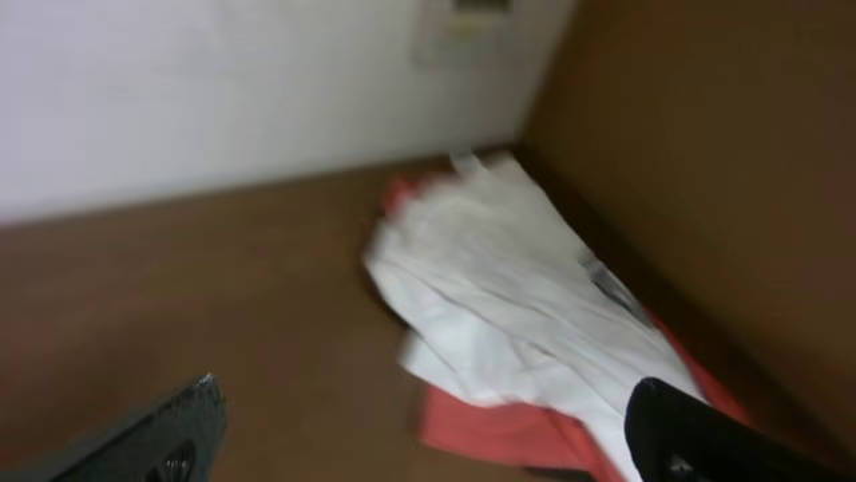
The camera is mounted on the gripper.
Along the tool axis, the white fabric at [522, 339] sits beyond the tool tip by 24.3cm.
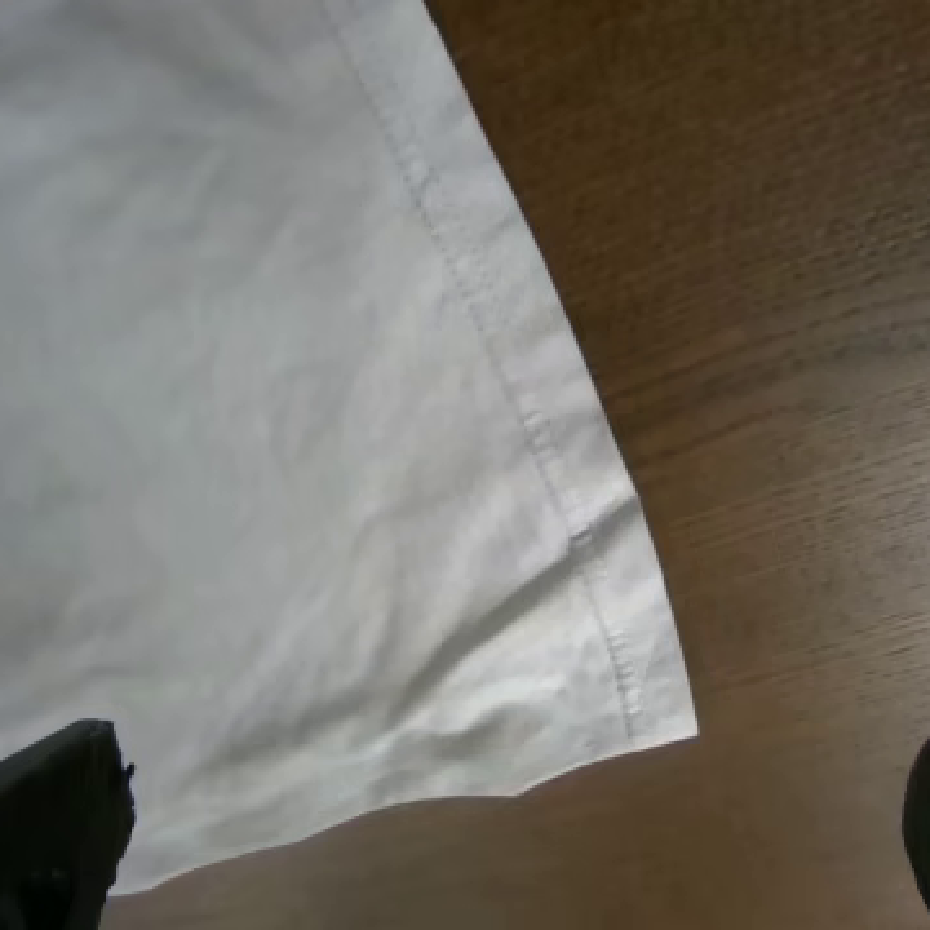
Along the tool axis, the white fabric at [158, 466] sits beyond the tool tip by 12.9cm.
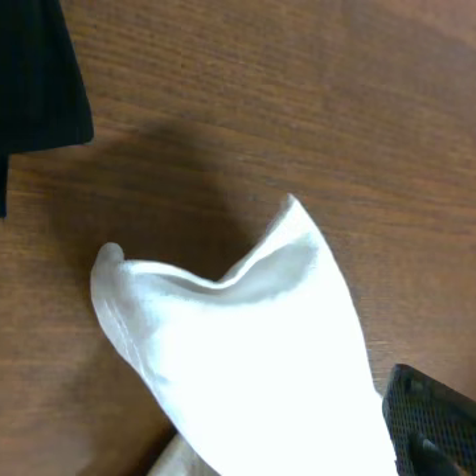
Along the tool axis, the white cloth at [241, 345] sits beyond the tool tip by 3.5cm.
